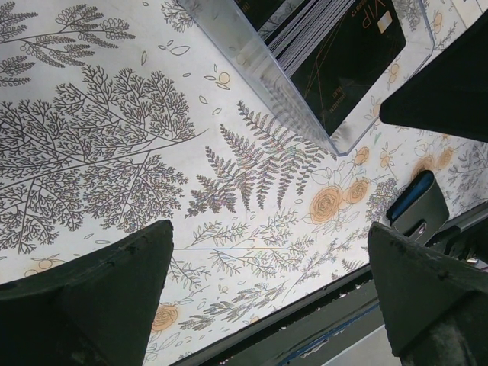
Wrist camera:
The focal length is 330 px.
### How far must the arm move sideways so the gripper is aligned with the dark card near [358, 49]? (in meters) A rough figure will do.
0.06 meters right.

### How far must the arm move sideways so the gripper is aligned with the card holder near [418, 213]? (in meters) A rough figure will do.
0.18 meters right.

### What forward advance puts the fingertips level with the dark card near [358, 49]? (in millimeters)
About 110 millimeters.

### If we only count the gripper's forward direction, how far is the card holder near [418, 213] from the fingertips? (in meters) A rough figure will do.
About 0.14 meters.

